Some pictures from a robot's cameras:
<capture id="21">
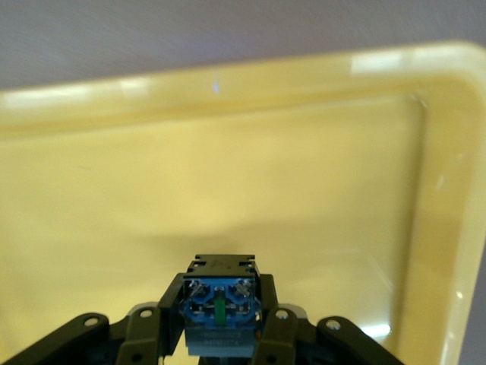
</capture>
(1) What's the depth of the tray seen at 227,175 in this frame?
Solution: 0.176 metres.
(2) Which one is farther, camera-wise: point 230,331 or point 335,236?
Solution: Point 335,236.
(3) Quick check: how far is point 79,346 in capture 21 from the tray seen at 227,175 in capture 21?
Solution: 0.108 metres.
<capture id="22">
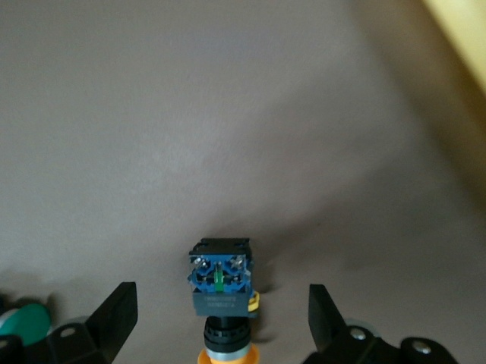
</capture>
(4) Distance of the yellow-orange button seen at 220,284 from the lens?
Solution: 0.166 metres.
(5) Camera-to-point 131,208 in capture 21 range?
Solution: 0.179 metres.
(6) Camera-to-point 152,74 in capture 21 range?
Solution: 0.154 metres.
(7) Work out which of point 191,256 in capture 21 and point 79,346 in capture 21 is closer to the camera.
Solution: Point 79,346 in capture 21.
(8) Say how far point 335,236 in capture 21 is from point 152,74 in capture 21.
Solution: 0.148 metres.
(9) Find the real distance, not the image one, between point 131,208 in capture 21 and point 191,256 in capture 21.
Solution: 0.049 metres.
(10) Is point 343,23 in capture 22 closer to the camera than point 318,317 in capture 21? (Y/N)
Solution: Y.
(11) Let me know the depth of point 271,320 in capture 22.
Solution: 0.201 metres.
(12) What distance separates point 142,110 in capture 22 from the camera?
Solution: 0.191 metres.
